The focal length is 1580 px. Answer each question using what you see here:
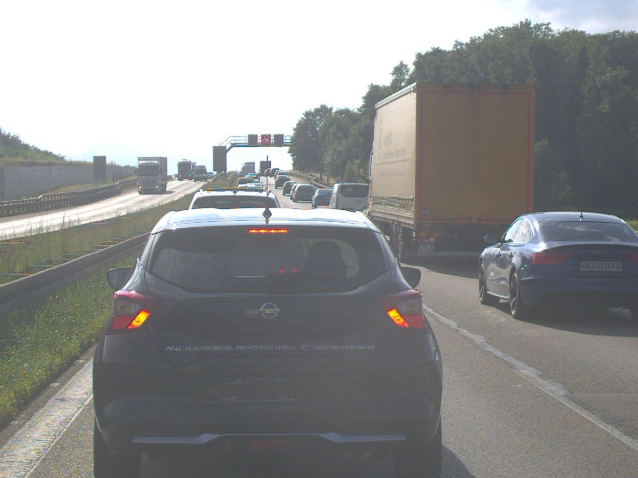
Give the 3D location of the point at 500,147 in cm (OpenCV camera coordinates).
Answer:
(386, -194, 3365)

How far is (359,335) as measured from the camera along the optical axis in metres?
7.66

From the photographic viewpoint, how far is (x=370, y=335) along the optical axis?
7.58 meters

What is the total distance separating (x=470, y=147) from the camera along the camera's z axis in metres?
33.6

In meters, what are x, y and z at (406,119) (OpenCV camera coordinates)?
(2.16, -2.92, 38.83)

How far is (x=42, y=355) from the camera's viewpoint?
13.6 meters

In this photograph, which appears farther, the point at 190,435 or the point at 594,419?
the point at 594,419

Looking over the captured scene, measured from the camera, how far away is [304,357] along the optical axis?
24.9 feet

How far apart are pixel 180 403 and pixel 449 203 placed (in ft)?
86.8

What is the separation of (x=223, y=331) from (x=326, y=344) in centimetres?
51

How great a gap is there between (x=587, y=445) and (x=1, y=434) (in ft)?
12.1

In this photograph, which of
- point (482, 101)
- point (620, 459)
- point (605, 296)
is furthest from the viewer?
point (482, 101)

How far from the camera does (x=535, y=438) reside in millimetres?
10302

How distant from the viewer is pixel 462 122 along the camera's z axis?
33.6m

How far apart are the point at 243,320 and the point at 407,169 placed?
30.9m

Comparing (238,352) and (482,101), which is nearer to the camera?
(238,352)

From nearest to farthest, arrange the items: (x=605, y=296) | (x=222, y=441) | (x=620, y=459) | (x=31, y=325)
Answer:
(x=222, y=441), (x=620, y=459), (x=31, y=325), (x=605, y=296)

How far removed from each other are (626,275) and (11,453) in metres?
11.4

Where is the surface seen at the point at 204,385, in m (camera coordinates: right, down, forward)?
(-0.54, 0.69, 7.48)

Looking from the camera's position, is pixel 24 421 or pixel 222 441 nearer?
pixel 222 441

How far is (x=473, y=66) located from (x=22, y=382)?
2243 cm

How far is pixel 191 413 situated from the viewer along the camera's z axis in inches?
300

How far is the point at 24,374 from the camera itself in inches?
479
